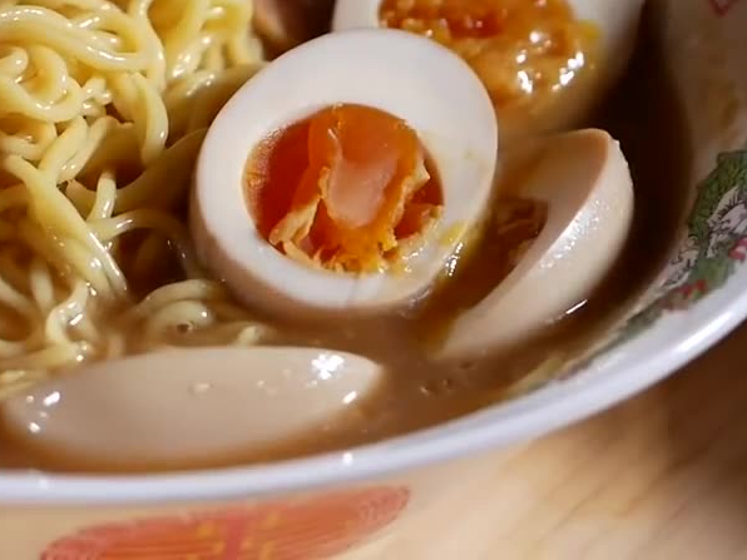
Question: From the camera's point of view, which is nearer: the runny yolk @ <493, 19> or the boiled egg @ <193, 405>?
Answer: boiled egg

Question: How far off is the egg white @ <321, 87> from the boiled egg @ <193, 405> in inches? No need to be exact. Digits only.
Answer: 2

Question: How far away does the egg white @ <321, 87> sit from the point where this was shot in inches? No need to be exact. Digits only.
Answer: 12

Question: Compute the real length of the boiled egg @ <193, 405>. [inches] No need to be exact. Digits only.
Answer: 2

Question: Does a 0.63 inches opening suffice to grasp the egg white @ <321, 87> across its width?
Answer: no

